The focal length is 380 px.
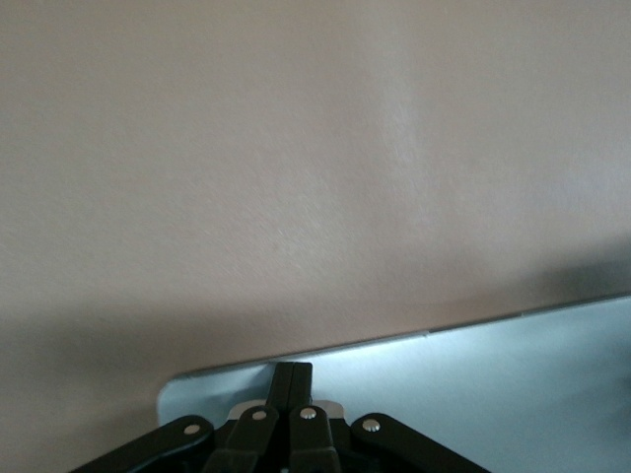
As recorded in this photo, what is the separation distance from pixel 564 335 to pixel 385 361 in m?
0.10

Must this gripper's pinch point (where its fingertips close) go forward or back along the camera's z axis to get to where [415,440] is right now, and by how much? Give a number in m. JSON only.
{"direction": "back", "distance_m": 0.063}

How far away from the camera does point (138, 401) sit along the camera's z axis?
0.518ft

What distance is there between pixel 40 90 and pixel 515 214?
230mm

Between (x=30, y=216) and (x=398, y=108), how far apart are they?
6.74 inches

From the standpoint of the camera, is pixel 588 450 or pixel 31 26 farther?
pixel 588 450

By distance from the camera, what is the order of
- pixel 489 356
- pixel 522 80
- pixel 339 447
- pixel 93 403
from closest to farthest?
1. pixel 339 447
2. pixel 93 403
3. pixel 489 356
4. pixel 522 80

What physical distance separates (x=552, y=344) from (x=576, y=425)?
0.146ft

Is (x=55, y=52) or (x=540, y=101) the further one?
(x=540, y=101)

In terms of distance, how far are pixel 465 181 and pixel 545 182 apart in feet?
0.16

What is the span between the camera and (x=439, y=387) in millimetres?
179

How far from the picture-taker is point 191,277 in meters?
0.17

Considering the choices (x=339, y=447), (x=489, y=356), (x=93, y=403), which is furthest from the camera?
(x=489, y=356)

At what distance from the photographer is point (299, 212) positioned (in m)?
0.18

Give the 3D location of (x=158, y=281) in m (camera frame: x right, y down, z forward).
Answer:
(-0.068, 0.017, 0.163)

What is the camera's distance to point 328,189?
18.1 centimetres

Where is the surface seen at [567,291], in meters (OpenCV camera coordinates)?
(0.136, 0.028, 0.207)

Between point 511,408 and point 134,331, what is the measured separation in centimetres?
18.0

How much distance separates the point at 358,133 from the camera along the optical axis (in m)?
0.19

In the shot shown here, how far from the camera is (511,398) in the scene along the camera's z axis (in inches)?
7.38

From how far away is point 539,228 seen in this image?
205 millimetres

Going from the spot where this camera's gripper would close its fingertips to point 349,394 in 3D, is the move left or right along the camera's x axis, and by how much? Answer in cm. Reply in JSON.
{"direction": "right", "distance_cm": 2.4}

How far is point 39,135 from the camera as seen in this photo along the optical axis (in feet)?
0.51

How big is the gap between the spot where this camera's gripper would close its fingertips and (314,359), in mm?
14

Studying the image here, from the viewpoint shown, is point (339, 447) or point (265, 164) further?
point (265, 164)

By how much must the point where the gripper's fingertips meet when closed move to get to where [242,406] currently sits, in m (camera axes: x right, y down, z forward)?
(-0.021, 0.005, -0.009)

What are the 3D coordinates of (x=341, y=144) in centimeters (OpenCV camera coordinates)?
(1.1, -4.6, 18.4)
